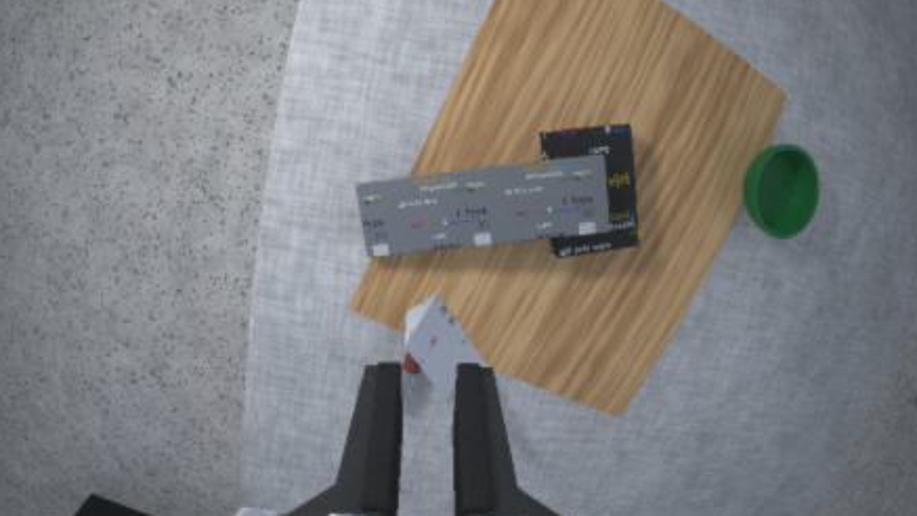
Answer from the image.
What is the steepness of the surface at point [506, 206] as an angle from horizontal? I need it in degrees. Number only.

9

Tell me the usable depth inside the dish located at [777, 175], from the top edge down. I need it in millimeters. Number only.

23

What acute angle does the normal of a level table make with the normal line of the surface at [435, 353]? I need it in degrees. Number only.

66

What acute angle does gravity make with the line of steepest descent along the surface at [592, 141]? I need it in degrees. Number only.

90

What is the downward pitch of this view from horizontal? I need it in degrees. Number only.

74

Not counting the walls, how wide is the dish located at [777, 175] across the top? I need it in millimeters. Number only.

69

